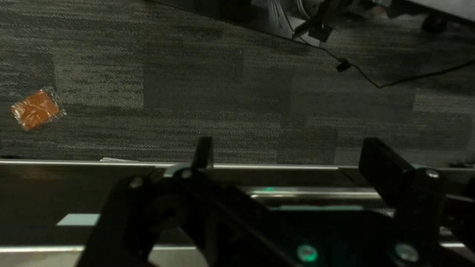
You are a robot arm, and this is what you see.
Q: Please, the length of the orange packet at [36, 109]?
A: around 15.3 centimeters
